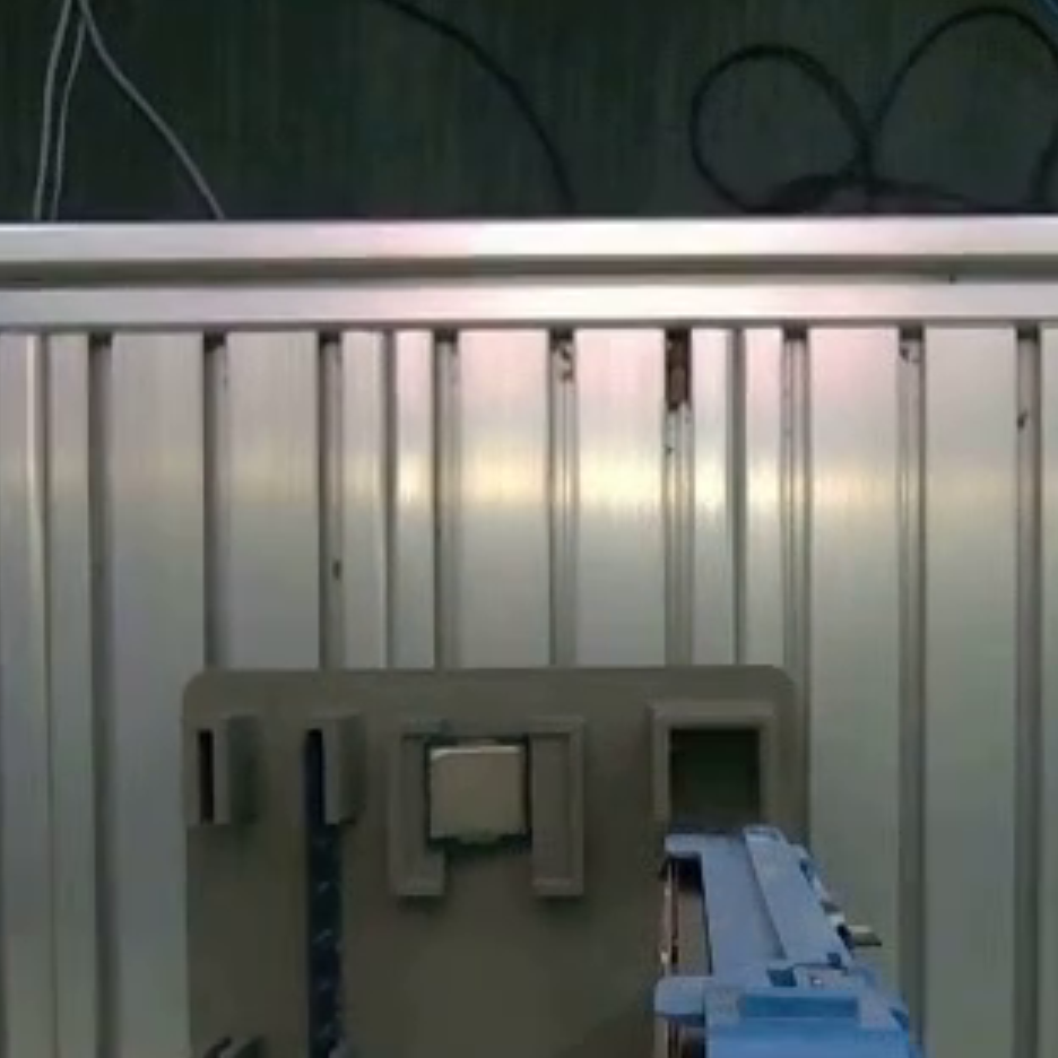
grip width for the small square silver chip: 0.031 meters
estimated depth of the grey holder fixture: 0.453 meters
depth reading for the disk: 0.130 meters
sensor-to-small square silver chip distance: 0.448 meters
